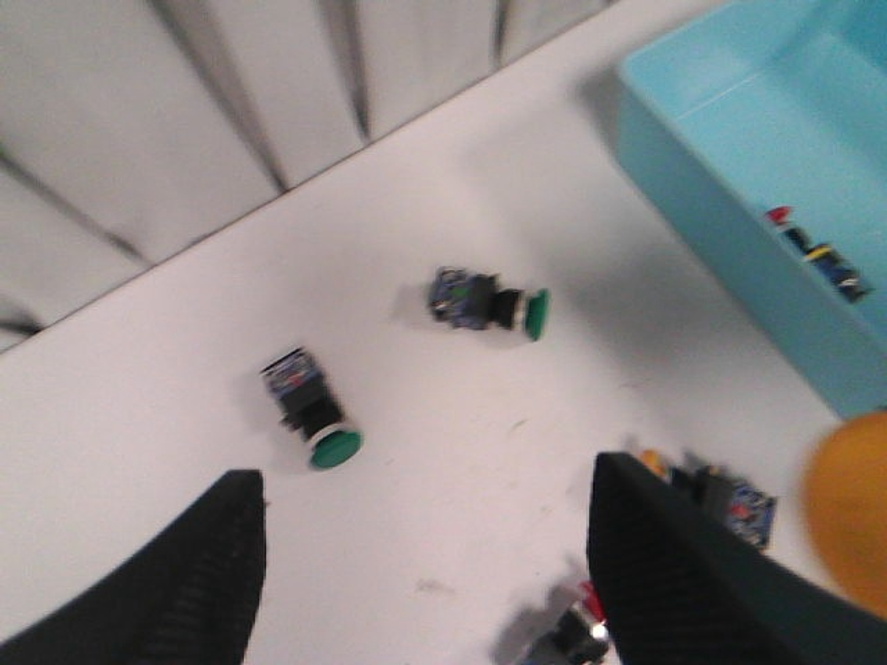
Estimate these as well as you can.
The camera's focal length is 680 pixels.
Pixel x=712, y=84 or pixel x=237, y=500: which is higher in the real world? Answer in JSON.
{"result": "pixel x=237, y=500"}
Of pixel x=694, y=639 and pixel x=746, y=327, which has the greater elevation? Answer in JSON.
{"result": "pixel x=694, y=639"}
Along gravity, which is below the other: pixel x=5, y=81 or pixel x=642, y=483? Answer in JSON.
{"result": "pixel x=5, y=81"}
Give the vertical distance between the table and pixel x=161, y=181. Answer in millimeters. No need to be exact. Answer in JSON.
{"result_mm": 100}
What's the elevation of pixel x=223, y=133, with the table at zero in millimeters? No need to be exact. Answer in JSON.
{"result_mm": 112}
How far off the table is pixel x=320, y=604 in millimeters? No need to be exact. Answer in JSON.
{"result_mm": 0}
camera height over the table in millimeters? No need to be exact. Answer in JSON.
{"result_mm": 461}
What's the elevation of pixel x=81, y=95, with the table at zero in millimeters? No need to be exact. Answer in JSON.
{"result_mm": 199}
